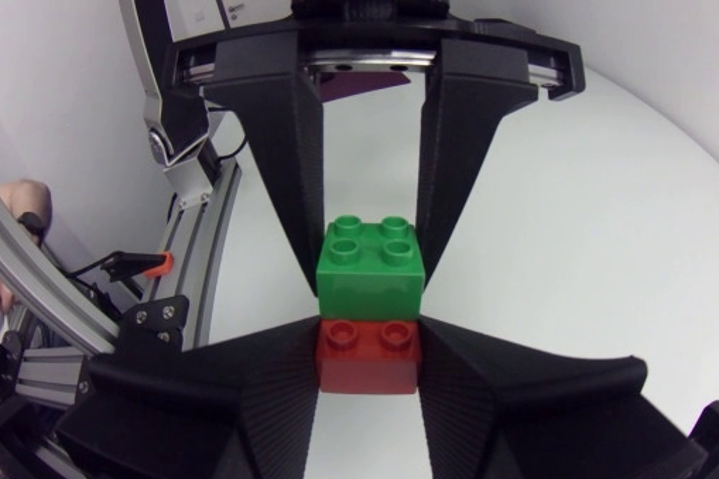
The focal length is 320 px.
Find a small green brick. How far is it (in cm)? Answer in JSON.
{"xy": [372, 262], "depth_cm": 10.2}
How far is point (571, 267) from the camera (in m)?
0.271
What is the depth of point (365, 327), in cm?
10.4
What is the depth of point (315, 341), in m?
0.095
